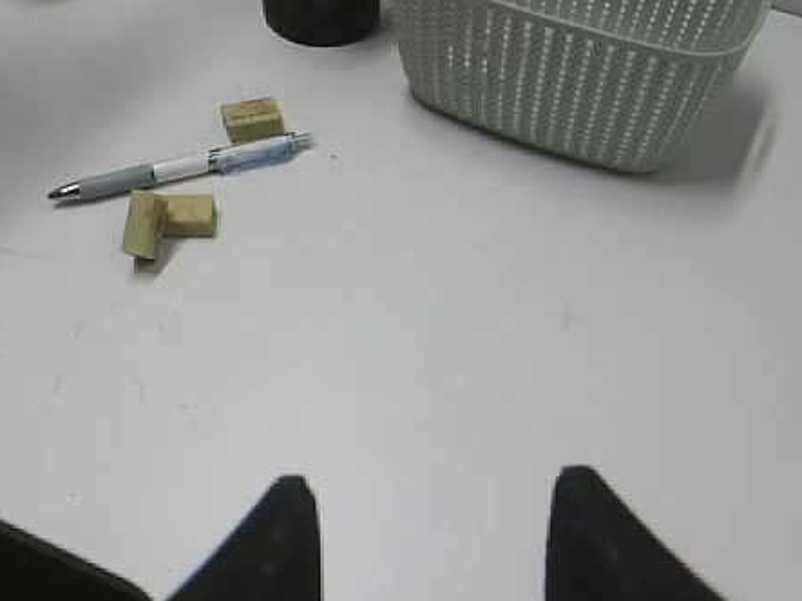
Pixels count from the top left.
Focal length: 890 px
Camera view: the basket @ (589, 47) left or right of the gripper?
right

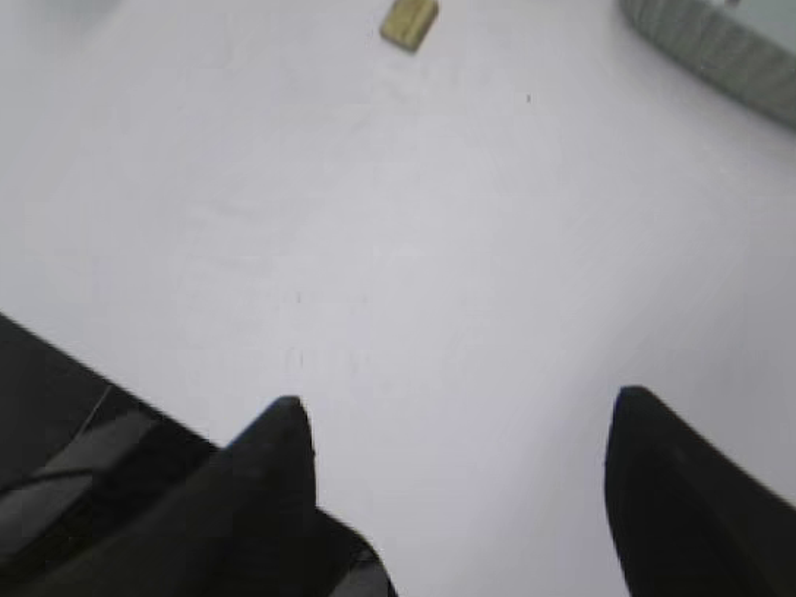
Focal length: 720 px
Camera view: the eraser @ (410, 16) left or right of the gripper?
left

